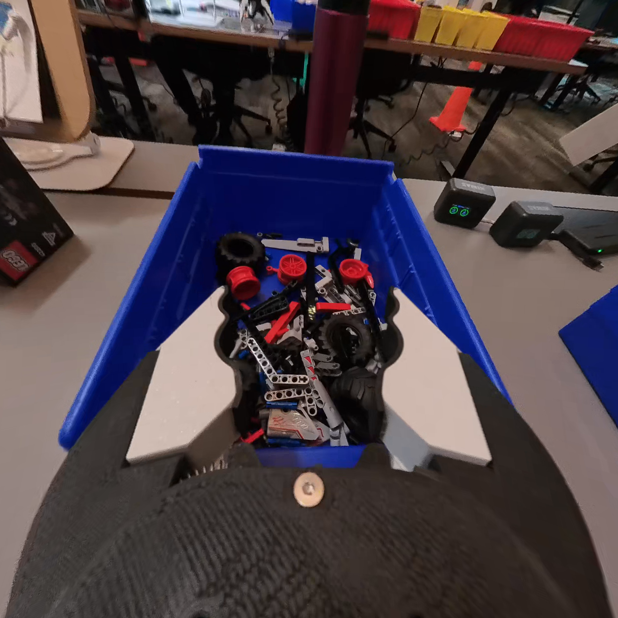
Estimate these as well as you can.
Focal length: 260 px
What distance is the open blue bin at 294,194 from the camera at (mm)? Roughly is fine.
310 mm.
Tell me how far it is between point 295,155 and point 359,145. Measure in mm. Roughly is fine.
2263 mm.
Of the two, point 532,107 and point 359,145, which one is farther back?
Point 532,107.
